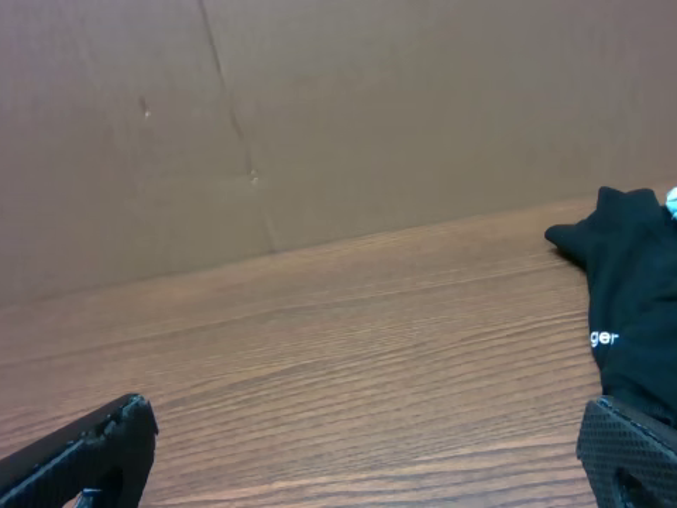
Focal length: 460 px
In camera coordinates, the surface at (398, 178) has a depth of 23.5 inches.
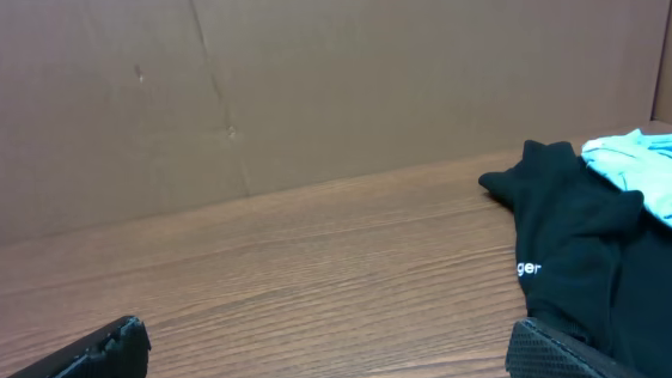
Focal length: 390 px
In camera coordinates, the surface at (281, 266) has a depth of 17.5 inches.
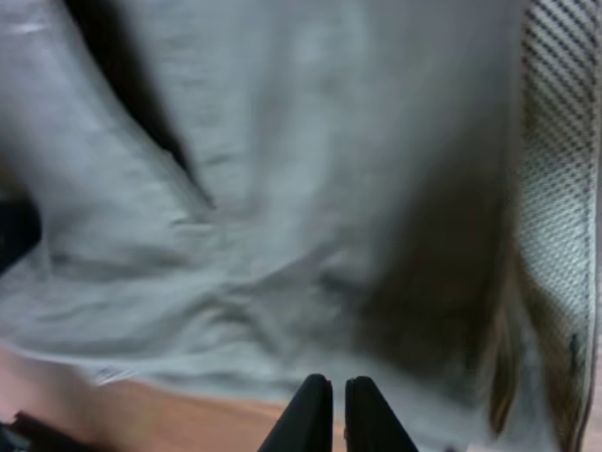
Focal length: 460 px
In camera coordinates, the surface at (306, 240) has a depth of 6.3 inches.
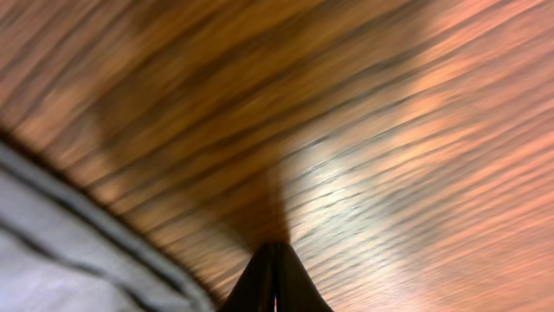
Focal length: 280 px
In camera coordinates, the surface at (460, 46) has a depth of 2.5 inches.
